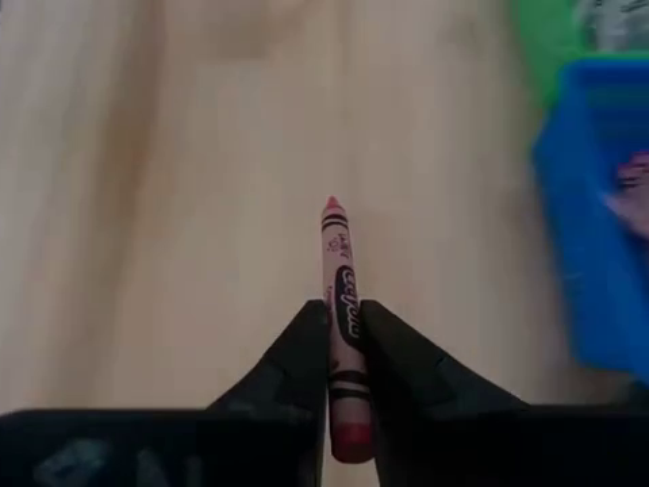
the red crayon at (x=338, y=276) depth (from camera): 0.107 metres.
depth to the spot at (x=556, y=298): 0.232 metres.
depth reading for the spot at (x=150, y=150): 0.248 metres.
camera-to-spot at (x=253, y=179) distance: 0.245 metres.
